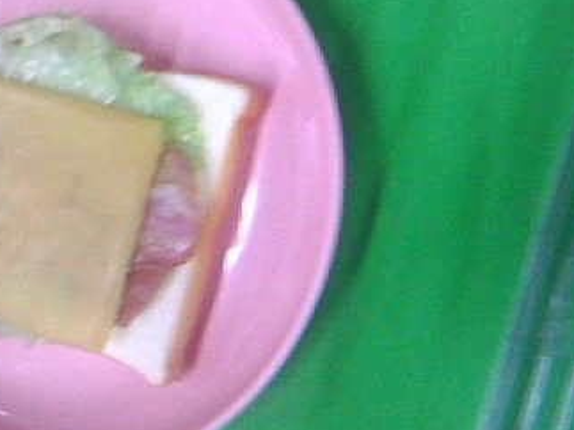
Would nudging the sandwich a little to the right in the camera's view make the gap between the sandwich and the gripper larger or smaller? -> smaller
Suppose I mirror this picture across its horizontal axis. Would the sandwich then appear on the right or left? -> left
